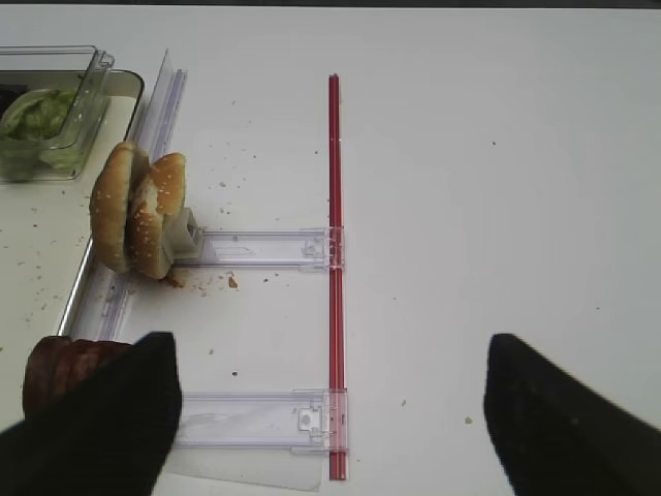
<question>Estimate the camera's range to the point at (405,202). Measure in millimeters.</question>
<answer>440 mm, roughly.</answer>
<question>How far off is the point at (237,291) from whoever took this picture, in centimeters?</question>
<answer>It's about 38.5 cm away.</answer>
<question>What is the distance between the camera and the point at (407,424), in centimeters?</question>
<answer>About 32.9 cm from the camera.</answer>
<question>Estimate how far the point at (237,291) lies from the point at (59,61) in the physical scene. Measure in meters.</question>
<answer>It's about 0.305 m.</answer>
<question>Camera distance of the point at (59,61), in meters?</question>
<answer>About 0.492 m.</answer>
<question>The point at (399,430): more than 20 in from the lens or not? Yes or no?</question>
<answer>no</answer>
